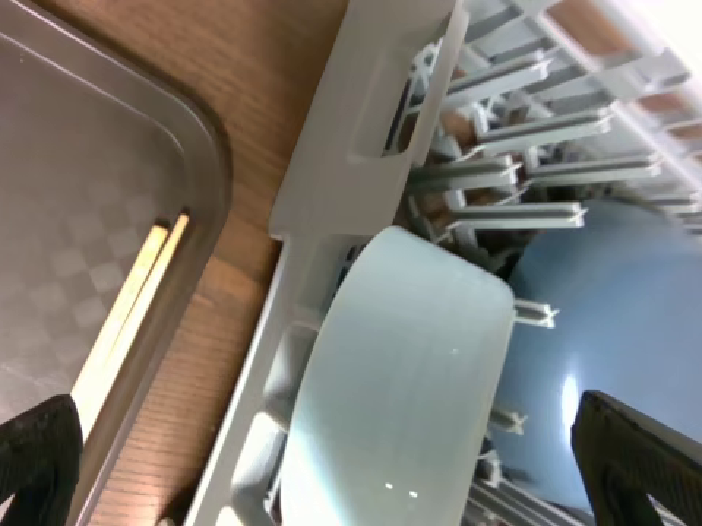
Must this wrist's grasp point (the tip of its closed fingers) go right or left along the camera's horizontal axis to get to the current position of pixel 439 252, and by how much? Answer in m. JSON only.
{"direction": "right", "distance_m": 0.034}

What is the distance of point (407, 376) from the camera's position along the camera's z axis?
0.13 meters

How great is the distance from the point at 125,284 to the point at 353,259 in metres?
0.11

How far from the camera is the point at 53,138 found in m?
0.20

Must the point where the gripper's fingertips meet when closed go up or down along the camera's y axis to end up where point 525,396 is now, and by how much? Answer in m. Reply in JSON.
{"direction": "down", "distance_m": 0.036}

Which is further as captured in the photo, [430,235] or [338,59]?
[430,235]

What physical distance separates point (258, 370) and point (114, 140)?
0.404 feet

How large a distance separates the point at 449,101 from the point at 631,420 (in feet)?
0.77

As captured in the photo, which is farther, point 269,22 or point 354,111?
point 269,22

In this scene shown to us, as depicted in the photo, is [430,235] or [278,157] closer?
[278,157]

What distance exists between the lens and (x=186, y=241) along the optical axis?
0.23 m

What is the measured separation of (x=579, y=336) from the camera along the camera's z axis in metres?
0.25

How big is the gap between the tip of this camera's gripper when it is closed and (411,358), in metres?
0.04

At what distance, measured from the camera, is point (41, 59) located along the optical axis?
19.5 cm

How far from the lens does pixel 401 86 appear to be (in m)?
0.21

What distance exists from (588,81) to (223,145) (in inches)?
8.90

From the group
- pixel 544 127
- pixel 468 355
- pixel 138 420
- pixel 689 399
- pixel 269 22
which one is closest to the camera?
pixel 468 355

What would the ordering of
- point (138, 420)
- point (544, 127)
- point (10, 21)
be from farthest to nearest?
point (544, 127) → point (138, 420) → point (10, 21)

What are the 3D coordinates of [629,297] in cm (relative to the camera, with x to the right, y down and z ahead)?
(14.8, 1.8, 25.7)

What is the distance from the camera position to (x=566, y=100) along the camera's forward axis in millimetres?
321

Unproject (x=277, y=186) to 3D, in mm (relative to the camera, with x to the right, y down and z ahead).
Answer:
(-40, -42, 256)

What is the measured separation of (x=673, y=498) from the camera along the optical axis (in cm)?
6.1

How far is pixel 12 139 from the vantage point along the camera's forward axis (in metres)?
0.19

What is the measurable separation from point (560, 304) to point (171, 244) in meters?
0.20

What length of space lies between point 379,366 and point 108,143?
0.16m

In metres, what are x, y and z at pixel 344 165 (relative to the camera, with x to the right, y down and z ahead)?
(-0.003, -0.043, 0.209)

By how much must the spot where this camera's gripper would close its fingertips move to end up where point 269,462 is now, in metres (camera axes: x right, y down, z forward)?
(-0.029, 0.048, 0.099)
